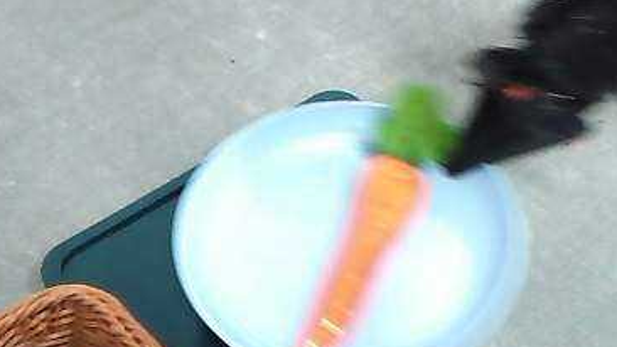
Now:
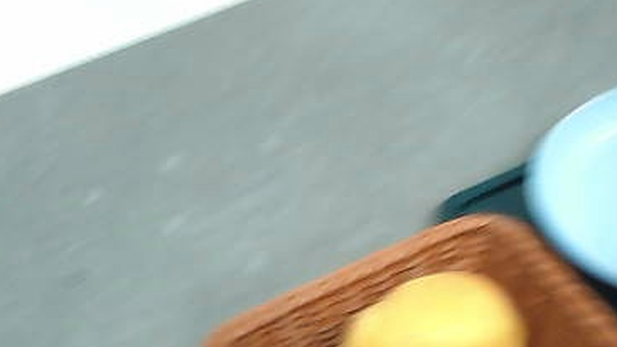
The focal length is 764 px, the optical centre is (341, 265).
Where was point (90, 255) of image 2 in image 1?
out of view
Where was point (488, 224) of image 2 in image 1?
[73, 295]
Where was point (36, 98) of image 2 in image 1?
out of view
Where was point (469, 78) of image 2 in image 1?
[75, 107]
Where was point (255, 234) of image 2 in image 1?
out of view
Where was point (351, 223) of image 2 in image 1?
out of view
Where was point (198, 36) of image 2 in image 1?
out of view
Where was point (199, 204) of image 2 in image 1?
out of view
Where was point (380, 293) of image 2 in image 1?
out of view
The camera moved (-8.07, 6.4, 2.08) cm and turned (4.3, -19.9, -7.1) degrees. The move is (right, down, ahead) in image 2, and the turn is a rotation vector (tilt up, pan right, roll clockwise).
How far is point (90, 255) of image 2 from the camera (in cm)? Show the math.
Match in image 1: out of view, so can't triangulate
Depth ≈ 55.9 cm
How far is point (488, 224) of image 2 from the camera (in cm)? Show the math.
Match in image 1: (73, 295)
Lens distortion: small
Corrected for the turn = (73, 295) rotated by (-4.3, 19.9, 7.1) degrees = (343, 334)
Parallax in x = 343 − 488 = -145 px
Pixels from centre = 343 − 341 = 2 px
Depth = (focal length × move right − pixels from centre × move ahead) / parallax = (764 × (-8.07) − 2 × 2.08) / (-145) = (-6165.48 − 4.16) / (-145) = -6169.64 / (-145) = 42.5 cm
